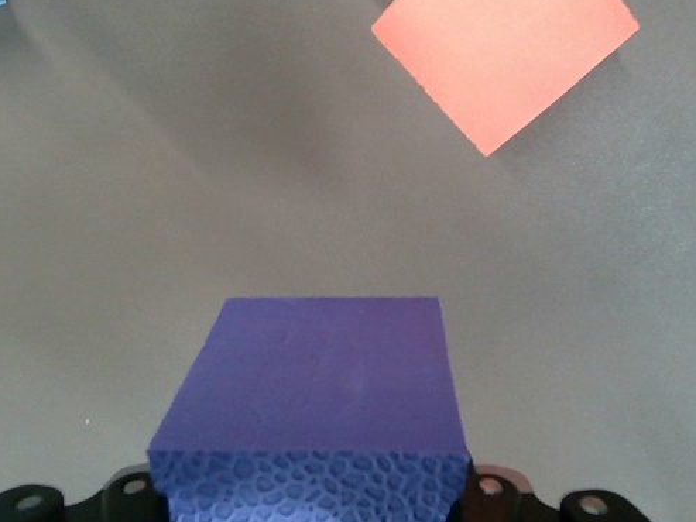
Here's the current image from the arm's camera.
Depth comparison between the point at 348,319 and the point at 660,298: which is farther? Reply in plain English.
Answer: Of the point at 348,319 and the point at 660,298, the one sitting further away is the point at 660,298.
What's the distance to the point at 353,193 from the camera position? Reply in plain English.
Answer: Looking through the camera, the point at 353,193 is about 0.273 meters away.
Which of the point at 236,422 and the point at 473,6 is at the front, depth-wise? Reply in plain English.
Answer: Between the point at 236,422 and the point at 473,6, the one more in the foreground is the point at 236,422.
